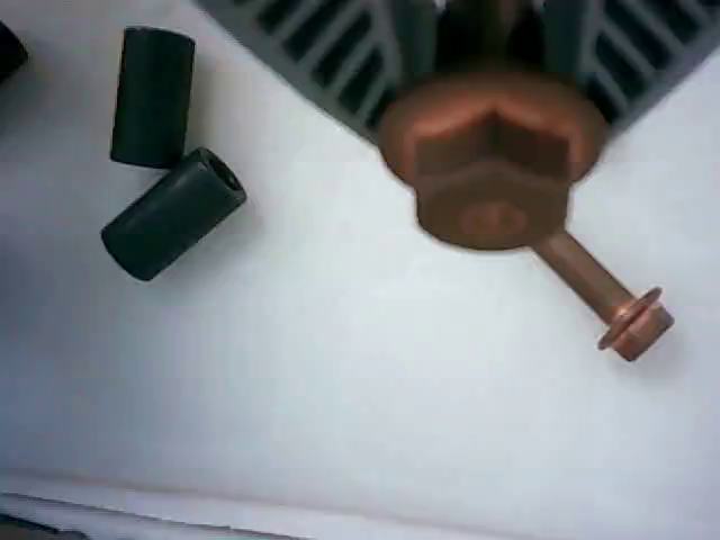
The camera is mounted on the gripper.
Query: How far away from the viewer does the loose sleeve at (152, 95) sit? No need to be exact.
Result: Approximately 9 inches.
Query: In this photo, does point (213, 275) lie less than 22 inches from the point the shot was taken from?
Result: yep
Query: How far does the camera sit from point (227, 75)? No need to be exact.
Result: That's 10 inches.
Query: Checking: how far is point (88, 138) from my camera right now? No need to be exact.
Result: Around 10 inches.
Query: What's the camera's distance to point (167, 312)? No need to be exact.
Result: Roughly 10 inches.
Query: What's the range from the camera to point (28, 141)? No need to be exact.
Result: Close to 10 inches.
